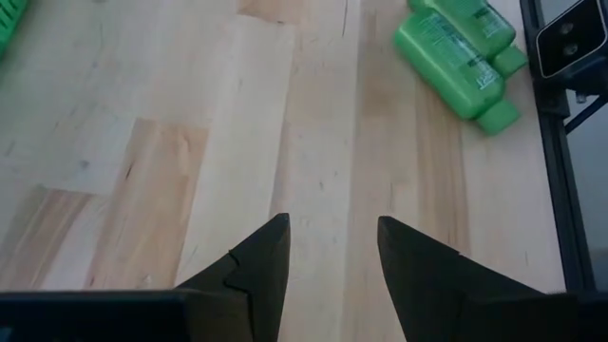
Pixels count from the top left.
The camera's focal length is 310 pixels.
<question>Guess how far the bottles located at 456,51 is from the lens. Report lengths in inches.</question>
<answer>8.1 inches</answer>
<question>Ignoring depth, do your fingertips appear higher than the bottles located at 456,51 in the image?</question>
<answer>No</answer>
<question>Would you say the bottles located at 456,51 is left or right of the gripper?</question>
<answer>Right</answer>
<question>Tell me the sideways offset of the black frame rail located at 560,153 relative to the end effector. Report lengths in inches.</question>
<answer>6.8 inches right</answer>
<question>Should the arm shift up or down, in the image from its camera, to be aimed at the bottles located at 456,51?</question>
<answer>Up</answer>
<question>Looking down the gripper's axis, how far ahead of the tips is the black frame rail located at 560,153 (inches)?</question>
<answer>4.6 inches</answer>
